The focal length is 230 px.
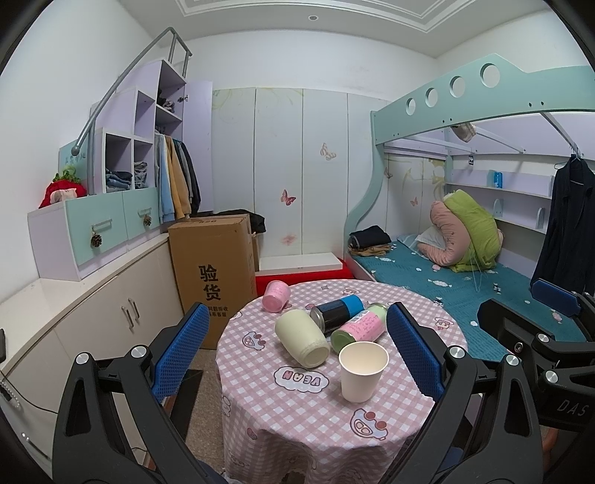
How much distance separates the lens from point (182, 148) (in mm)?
1433

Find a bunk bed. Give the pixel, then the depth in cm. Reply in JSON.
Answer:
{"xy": [465, 283], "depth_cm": 115.7}

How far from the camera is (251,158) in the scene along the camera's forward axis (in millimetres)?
1742

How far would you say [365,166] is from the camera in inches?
73.73

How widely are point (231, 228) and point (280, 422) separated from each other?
99.1cm

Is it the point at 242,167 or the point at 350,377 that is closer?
the point at 350,377

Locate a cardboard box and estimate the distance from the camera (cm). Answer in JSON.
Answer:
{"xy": [212, 275], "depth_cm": 119.5}

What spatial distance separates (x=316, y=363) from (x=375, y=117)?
1.95 m

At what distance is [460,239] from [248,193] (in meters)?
1.67

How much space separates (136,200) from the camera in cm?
93.9

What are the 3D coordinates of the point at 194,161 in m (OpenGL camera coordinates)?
(-0.821, 0.614, -1.601)

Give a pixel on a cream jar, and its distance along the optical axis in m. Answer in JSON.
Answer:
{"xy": [303, 341], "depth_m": 0.368}

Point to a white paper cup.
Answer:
[362,371]

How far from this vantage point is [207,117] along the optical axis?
1541 mm

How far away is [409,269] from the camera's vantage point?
1459 millimetres

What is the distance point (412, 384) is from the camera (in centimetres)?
30.0

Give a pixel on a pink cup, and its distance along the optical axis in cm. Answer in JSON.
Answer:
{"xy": [276, 296], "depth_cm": 56.0}

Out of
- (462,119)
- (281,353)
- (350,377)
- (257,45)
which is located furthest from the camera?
(257,45)

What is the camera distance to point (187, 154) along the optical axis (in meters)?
1.49

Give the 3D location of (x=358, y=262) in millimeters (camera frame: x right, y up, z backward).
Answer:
(468, -175, -1723)

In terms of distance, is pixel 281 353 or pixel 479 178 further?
pixel 479 178

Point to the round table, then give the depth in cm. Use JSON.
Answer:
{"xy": [298, 421], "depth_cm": 25.8}

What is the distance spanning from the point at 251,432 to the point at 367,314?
1.019ft
